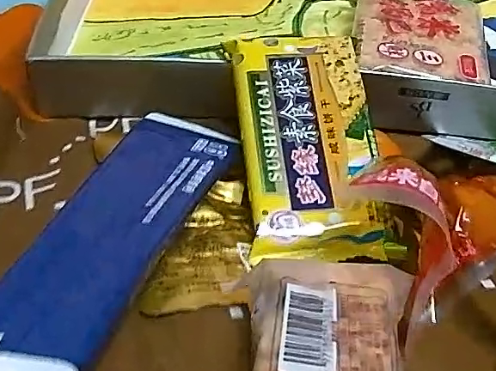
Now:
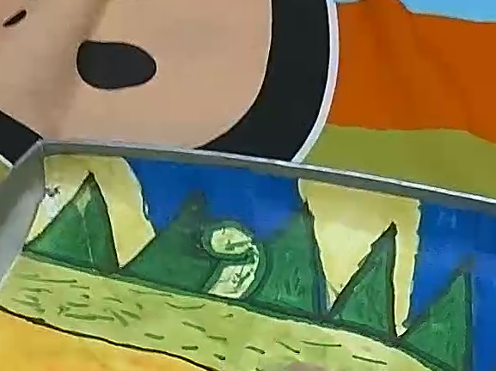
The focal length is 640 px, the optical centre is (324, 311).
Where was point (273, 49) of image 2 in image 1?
out of view
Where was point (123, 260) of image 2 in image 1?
out of view
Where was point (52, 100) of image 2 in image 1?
out of view
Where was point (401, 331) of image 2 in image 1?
out of view
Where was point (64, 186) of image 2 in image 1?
out of view
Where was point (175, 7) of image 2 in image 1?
out of view
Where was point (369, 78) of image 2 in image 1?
out of view
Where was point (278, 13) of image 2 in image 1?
out of view
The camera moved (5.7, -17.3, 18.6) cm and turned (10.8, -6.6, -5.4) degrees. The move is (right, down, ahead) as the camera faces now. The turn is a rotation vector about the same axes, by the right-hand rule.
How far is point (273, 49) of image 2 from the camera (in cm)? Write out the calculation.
Match in image 1: out of view, so can't triangulate
Estimated depth ~ 32.2 cm
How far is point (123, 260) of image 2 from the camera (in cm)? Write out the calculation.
Match in image 1: out of view, so can't triangulate
Estimated depth ~ 25.9 cm
